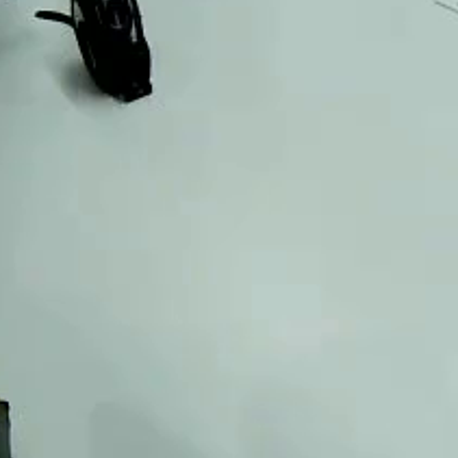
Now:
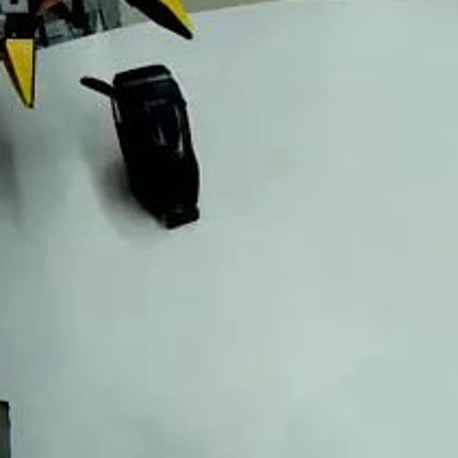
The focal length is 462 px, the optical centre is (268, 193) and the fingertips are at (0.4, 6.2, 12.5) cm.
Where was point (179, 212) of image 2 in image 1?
[136, 87]
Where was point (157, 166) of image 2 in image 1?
[113, 52]
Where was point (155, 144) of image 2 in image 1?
[112, 29]
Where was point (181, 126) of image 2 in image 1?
[133, 14]
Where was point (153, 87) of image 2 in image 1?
out of view
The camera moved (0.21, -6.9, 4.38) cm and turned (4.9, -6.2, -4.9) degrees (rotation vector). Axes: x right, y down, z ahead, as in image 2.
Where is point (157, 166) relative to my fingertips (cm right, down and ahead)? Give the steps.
In image 1: (113, 52)
Lens distortion: too large to triangulate
Depth: about 29.8 cm
Right of the camera: about -7.3 cm
Down from the camera: about -1.8 cm
Offset = (right, down, depth) - fingertips = (-7.3, -1.8, 29.8) - (0.4, 6.2, 12.5) = (-7.7, -8.0, 17.3) cm
Between the fingers? no
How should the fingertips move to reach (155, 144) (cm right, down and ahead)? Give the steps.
In image 1: (112, 29)
Lens distortion: too large to triangulate
Depth: about 29.2 cm
Right of the camera: about -7.3 cm
Down from the camera: about -3.2 cm
Offset = (right, down, depth) - fingertips = (-7.3, -3.2, 29.2) - (0.4, 6.2, 12.5) = (-7.7, -9.4, 16.7) cm
Between the fingers? no
